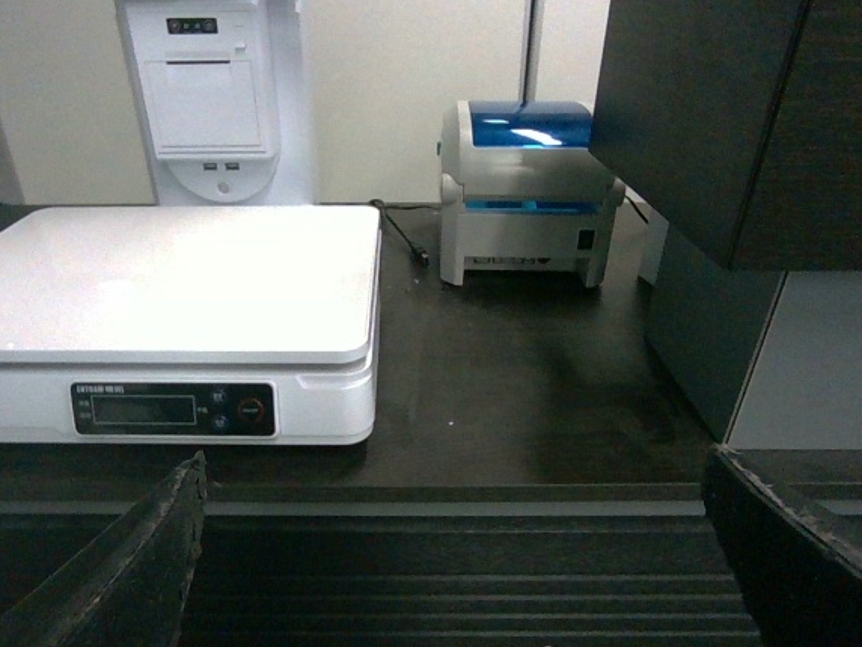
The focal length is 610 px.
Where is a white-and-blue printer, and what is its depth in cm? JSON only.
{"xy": [528, 190], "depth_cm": 60.5}
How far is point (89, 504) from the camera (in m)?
0.40
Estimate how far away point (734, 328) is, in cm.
39.9
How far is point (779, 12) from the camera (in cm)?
26.5
